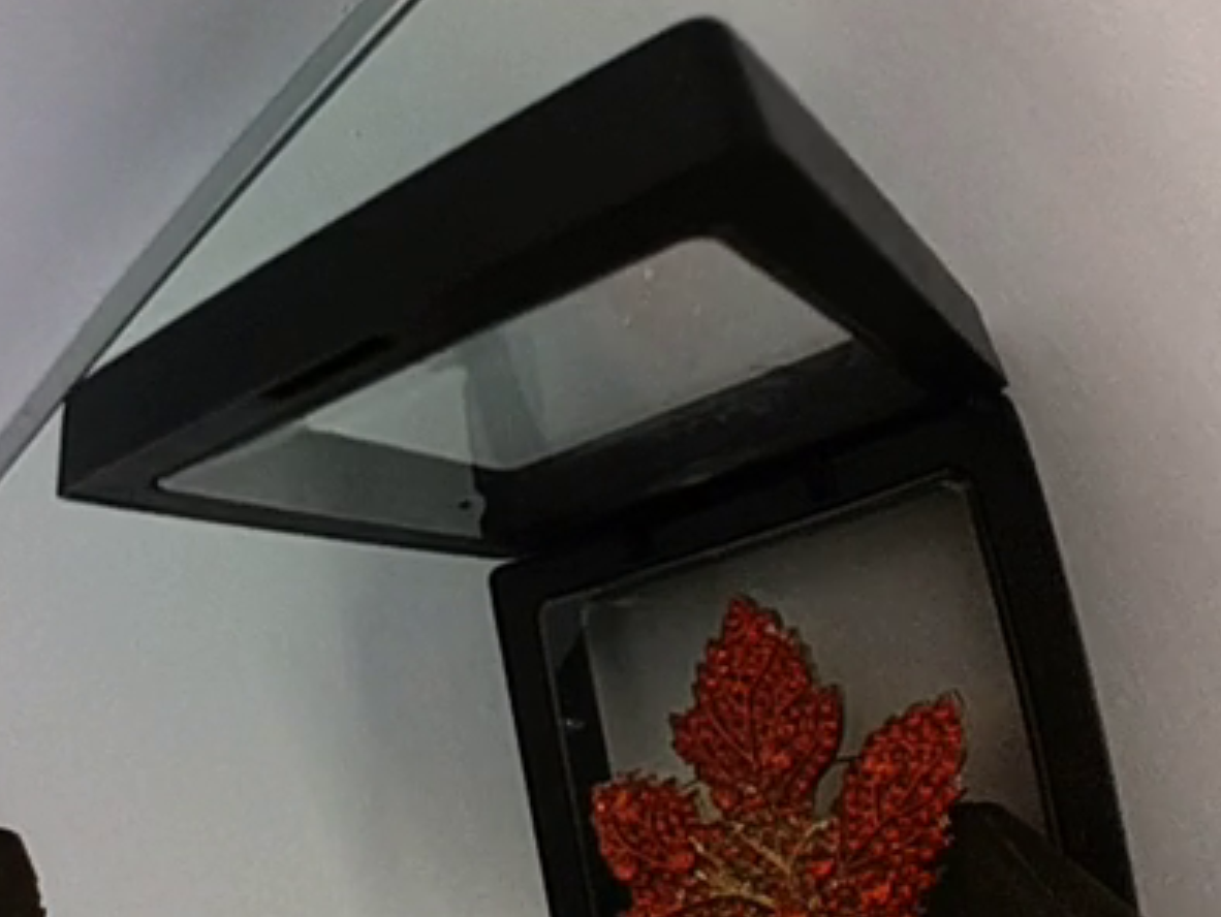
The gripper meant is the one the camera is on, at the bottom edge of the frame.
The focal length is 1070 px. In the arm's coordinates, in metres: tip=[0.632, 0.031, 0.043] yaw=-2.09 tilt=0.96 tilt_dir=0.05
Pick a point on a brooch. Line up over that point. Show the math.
Brooch: pixel (782, 834)
Where the gripper would land: (622, 854)
Offset right in the picture ≈ 0.020 m
Offset up in the picture ≈ 0.003 m
Picture right, in the arm's axes = (cos(yaw), sin(yaw)) = (cos(-2.09), sin(-2.09)) = (-0.496, -0.868)
Picture up, in the arm's axes = (-sin(yaw), cos(yaw)) = (0.868, -0.496)
Move = offset right × picture right + offset up × picture up = 0.020 × (-0.496, -0.868) + 0.003 × (0.868, -0.496) = (-0.007, -0.019) m
Target = tip + move = (0.632, 0.031) + (-0.007, -0.019) = (0.625, 0.012) m
Distance to move = √((-0.007)² + (-0.019)²) = 0.02025 m
Lined up before the move (within 0.02 m)? 0.02025 ≥ 0.02, so no
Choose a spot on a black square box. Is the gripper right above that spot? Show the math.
Black square box: pixel (444, 333)
Where the gripper would land: (622, 854)
Offset right in the picture ≈ 0.022 m (measured parallel to the ground, though from here the point appears left of the landing spot)
Offset up in the picture ≈ 0.045 m
Picture right, in the arm's axes = (cos(yaw), sin(yaw)) = (cos(-2.09), sin(-2.09)) = (-0.496, -0.868)
Picture up, in the arm's axes = (-sin(yaw), cos(yaw)) = (0.868, -0.496)
Move = offset right × picture right + offset up × picture up = 0.022 × (-0.496, -0.868) + 0.045 × (0.868, -0.496) = (0.028, -0.041) m
Target = tip + move = (0.632, 0.031) + (0.028, -0.041) = (0.660, -0.010) m
Distance to move = √(0.028² + (-0.041)²) = 0.050 m
Lined up (within 0.02 m)? 0.050 ≥ 0.02, so no
